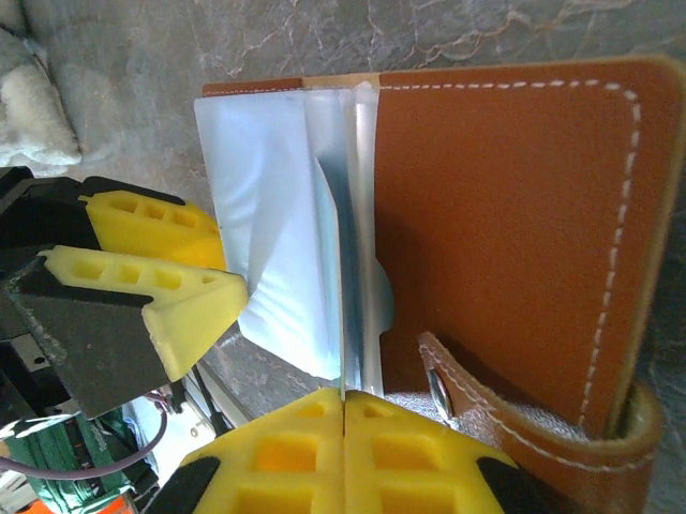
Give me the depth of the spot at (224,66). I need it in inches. 6.2 inches
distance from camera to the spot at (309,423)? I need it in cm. 7.4 centimetres
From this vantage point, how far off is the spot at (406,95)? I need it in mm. 84 millimetres
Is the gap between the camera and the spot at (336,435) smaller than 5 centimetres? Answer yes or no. no
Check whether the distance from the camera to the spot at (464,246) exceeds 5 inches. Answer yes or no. no
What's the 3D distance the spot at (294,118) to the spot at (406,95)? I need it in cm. 3.9 centimetres
